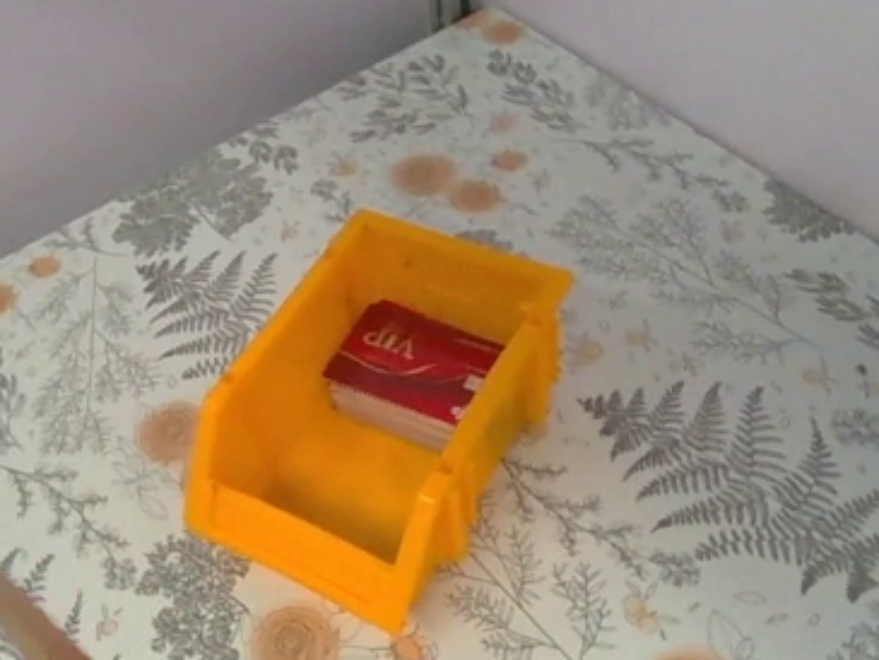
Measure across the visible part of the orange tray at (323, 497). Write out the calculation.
Real size ≈ 18.1 cm
Edge pixels: (289, 574), (461, 242)
Size in the image = √((461 - 289)² + (574 - 242)²) = 374 px
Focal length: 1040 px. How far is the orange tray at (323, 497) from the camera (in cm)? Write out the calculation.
Distance = focal length · real size / size in the image = 1040 · 18.1 / 374 = 50.3 cm
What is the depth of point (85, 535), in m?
0.535
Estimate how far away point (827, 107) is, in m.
0.553
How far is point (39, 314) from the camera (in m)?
0.646
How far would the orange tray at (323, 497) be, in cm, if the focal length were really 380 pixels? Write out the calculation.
Distance = focal length · real size / size in the image = 380 · 18.1 / 374 = 18.4 cm
